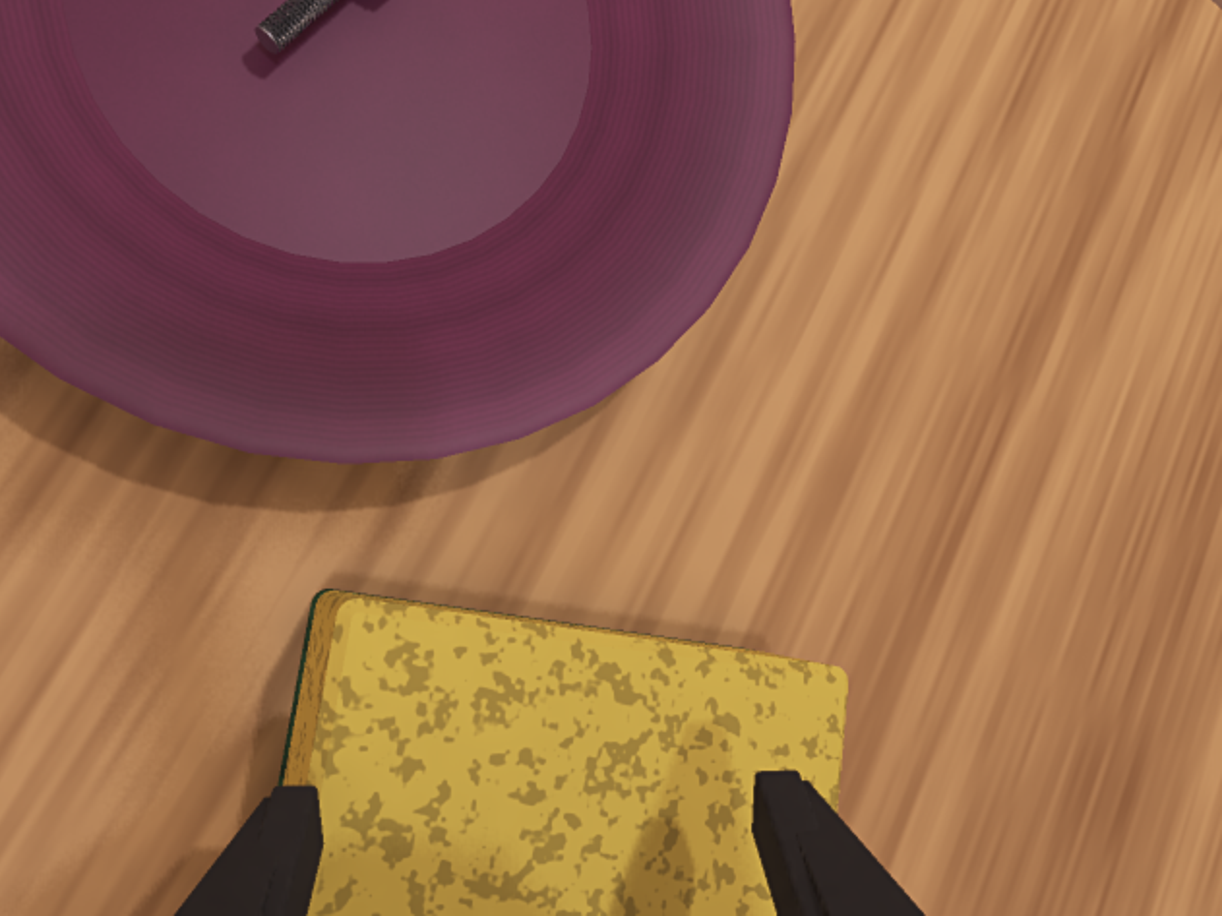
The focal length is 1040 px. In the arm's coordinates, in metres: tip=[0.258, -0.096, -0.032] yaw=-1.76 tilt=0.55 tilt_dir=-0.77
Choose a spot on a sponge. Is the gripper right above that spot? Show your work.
Sponge: at (543, 762)
Where the gripper would land: (506, 785)
Gap right in the image ≈ 0.006 m
Gap up in the image ≈ 0.003 m
Image right, in the arm's axes = (cos(yaw), sin(yaw)) = (cos(-1.76), sin(-1.76)) = (-0.188, -0.982)
Image up, in the arm's axes = (-sin(yaw), cos(yaw)) = (0.982, -0.188)
Move = gap right × image right + gap up × image up = 0.006 × (-0.188, -0.982) + 0.003 × (0.982, -0.188) = (0.002, -0.006) m
Target = tip + move = (0.258, -0.096) + (0.002, -0.006) = (0.260, -0.102) m
Distance to move = √(0.002² + (-0.006)²) = 0.006 m
Lined up (within 0.02 m)? 0.006 < 0.02, so yes
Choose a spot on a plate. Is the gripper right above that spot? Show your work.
Plate: at (330, 177)
Where the gripper would land: (506, 785)
Gap right in the image ≈ -0.022 m
Gap up in the image ≈ 0.106 m
Image right, in the arm's axes = (cos(yaw), sin(yaw)) = (cos(-1.76), sin(-1.76)) = (-0.188, -0.982)
Image up, in the arm's axes = (-sin(yaw), cos(yaw)) = (0.982, -0.188)
Move = gap right × image right + gap up × image up = -0.022 × (-0.188, -0.982) + 0.106 × (0.982, -0.188) = (0.108, 0.002) m
Target = tip + move = (0.258, -0.096) + (0.108, 0.002) = (0.366, -0.094) m
Distance to move = √(0.108² + 0.002²) = 0.108 m
Lined up (within 0.02 m)? 0.108 ≥ 0.02, so no
